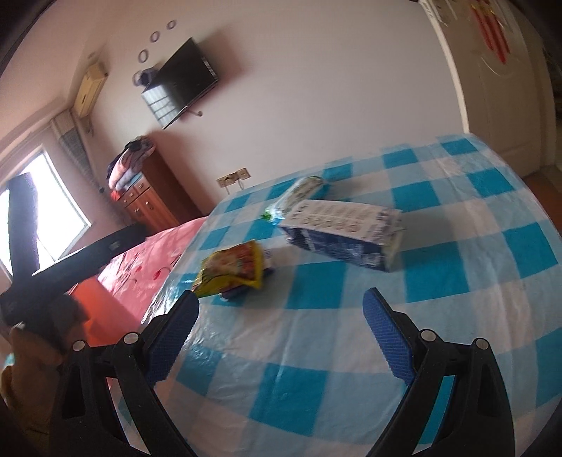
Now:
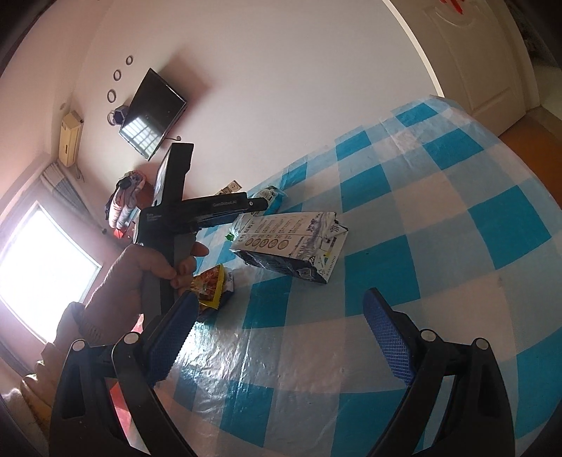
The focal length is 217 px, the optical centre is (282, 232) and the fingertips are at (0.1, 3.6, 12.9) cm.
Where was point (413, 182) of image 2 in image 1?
[459, 201]
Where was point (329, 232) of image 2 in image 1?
[394, 226]
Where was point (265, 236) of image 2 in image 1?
[326, 218]
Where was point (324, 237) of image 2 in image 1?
[393, 228]
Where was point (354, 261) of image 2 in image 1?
[411, 256]
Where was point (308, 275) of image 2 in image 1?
[373, 261]
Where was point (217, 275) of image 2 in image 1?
[252, 252]
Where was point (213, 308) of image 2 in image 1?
[248, 286]
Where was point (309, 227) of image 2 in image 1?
[379, 218]
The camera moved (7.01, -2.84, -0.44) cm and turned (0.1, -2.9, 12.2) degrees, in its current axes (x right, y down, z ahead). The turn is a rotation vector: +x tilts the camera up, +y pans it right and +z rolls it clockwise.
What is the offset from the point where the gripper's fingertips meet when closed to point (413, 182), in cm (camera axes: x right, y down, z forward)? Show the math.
Same point in image 1: (459, 201)
Lens distortion: too large to triangulate
Estimated depth ≈ 17.5 cm
Right of the camera ≈ 12.5 cm
Down from the camera ≈ -4.8 cm
From the fingertips = (right, down, depth) − fingertips = (12.5, -4.8, 17.5) − (0.1, 3.6, 12.9) = (12.4, -8.4, 4.6) cm
Is that point where the fingertips would close? no
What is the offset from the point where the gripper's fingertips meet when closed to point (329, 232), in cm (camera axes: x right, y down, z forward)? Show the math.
Same point in image 1: (394, 226)
Lens distortion: too large to triangulate
Estimated depth ≈ 17.7 cm
Right of the camera = (x − centre x) × depth / focal length = (329 − 282) × 17.7 / 217 = 3.8 cm
Down from the camera = (y − centre y) × depth / focal length = (232 − 232) × 17.7 / 217 = 0.0 cm
From the fingertips = (right, down, depth) − fingertips = (3.8, 0.0, 17.7) − (0.1, 3.6, 12.9) = (3.7, -3.6, 4.8) cm
Is that point where the fingertips would close? no
